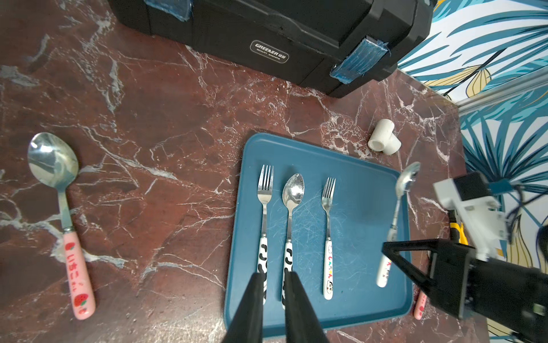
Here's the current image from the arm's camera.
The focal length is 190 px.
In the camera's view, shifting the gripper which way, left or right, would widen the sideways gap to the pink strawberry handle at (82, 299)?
right
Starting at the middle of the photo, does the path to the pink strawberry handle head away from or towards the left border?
towards
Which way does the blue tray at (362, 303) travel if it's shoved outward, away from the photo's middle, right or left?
right
